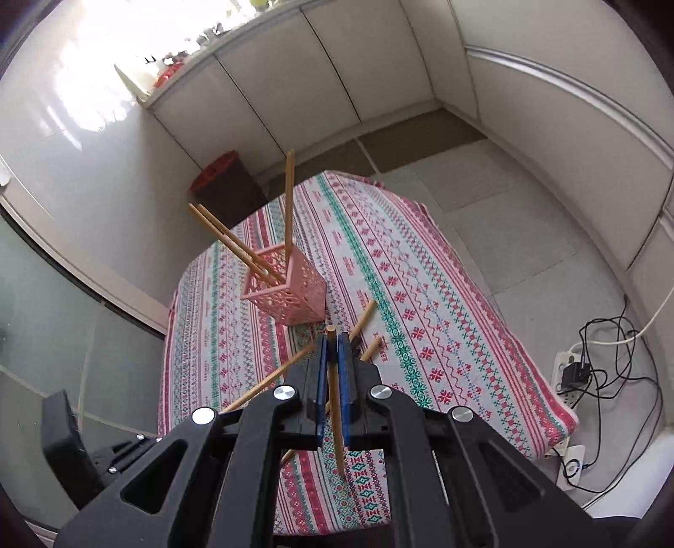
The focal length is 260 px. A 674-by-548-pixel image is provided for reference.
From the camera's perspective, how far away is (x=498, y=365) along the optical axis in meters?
0.230

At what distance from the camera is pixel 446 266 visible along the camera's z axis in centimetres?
32.6

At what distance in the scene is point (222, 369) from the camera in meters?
0.397

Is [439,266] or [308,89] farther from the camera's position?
[308,89]

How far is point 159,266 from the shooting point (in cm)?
72.1

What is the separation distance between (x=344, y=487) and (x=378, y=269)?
0.295 meters

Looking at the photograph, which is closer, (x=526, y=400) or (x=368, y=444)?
(x=368, y=444)

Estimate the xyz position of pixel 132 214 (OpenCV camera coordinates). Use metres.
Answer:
(-0.658, -0.210, 0.644)

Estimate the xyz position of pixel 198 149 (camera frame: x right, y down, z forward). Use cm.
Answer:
(-64.6, -62.0, 101.3)

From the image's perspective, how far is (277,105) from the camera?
931mm

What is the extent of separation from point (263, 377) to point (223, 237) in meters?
0.207

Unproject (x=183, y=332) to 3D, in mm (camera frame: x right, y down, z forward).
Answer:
(-331, 119, 501)

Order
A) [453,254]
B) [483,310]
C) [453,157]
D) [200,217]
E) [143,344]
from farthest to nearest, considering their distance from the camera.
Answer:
[453,157]
[143,344]
[453,254]
[200,217]
[483,310]

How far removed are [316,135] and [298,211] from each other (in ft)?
2.538

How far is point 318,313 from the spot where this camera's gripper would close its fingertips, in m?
0.221

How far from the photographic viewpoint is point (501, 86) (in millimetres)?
468

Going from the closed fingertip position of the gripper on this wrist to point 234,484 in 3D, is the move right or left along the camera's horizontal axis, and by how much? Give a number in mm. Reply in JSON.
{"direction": "left", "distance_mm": 21}

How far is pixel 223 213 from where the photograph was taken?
1.053 meters

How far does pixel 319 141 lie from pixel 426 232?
3.186 feet

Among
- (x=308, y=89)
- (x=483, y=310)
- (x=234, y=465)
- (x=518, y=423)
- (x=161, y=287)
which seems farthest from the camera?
(x=308, y=89)

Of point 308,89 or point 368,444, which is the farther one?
point 308,89

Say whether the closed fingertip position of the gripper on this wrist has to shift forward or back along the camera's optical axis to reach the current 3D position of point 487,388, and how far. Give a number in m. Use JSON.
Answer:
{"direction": "forward", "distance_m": 0.095}

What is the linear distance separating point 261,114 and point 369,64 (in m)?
0.524

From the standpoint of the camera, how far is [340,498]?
0.219 meters

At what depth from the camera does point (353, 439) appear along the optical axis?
0.061 metres

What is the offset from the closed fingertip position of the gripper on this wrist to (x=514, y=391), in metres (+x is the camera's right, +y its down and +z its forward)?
(0.191, 0.083, 0.077)

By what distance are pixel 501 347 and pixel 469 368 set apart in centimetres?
4.4
